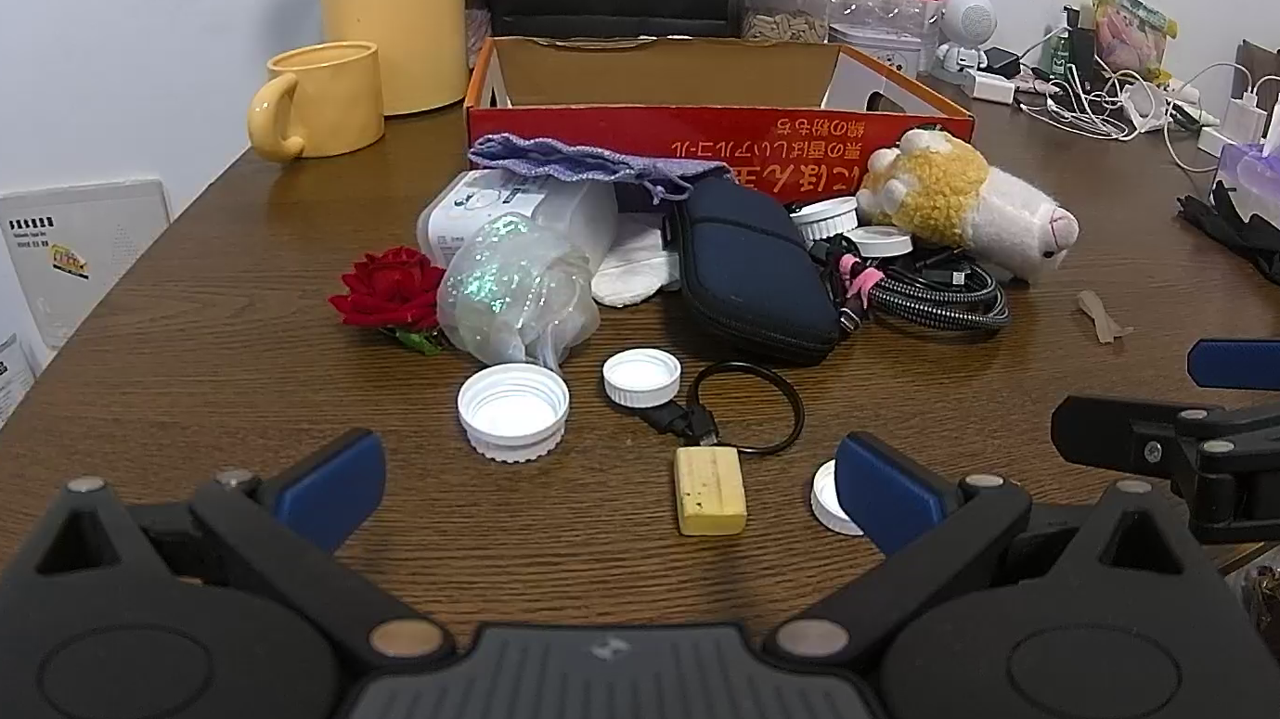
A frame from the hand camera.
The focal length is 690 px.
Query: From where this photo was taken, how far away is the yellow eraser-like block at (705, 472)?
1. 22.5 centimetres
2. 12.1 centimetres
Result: 1. 22.5 centimetres
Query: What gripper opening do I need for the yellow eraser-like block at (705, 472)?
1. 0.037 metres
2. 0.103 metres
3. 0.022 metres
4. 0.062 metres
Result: 3. 0.022 metres
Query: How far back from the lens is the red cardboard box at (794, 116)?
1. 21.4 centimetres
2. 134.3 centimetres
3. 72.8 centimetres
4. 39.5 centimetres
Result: 4. 39.5 centimetres
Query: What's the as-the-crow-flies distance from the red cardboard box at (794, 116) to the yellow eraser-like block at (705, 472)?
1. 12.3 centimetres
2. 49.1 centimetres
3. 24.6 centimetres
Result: 3. 24.6 centimetres
